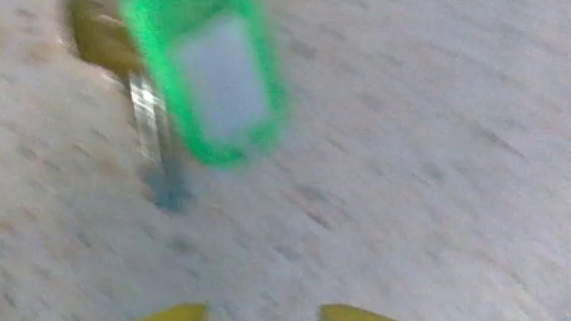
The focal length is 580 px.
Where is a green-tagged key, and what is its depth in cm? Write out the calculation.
Pixel: (192, 9)
Endpoints: (150, 73), (265, 22)
Size in the image = sqrt((265 - 150)^2 + (73 - 22)^2) = 126 px
Physical size ≈ 2.4 cm
Distance from the camera = focal length * physical size / size in the image = 580 * 2.4 / 126 = 11.0 cm
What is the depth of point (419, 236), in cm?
15.5
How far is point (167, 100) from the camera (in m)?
0.108
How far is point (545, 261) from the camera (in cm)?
18.6
